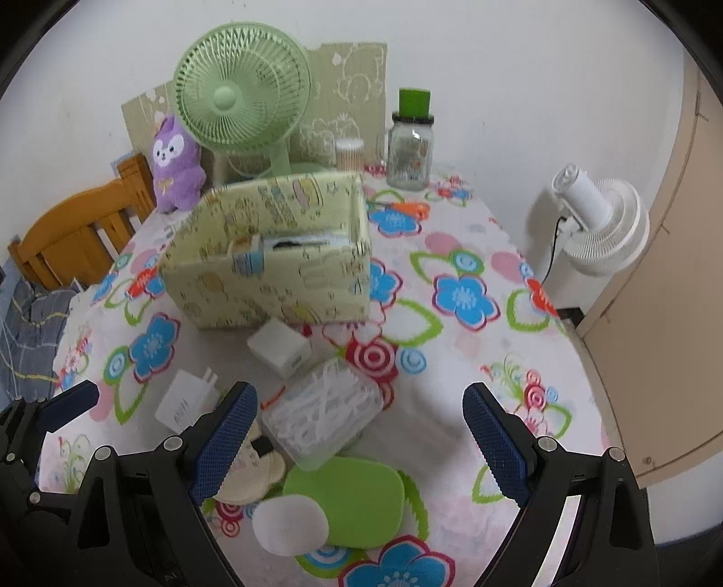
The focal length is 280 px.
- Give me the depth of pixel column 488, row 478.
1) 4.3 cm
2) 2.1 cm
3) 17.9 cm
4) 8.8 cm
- 3)
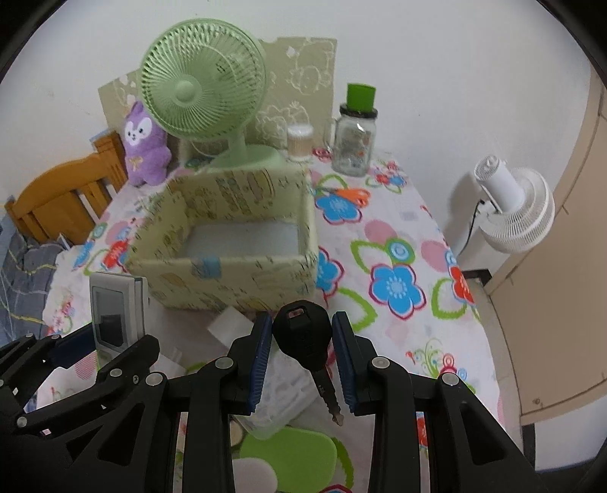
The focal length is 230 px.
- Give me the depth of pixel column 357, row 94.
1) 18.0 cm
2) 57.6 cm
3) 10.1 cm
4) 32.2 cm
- 4)
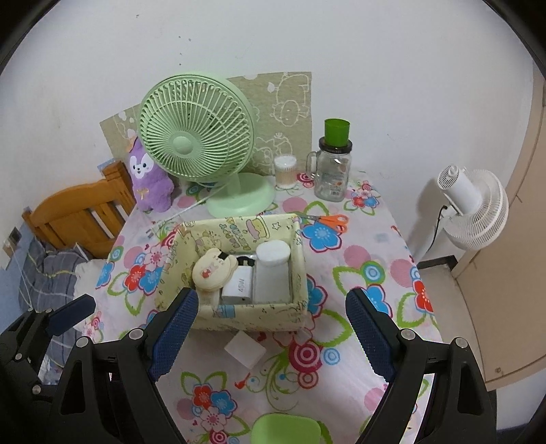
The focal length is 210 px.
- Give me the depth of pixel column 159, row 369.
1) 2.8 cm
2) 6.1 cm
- 2)
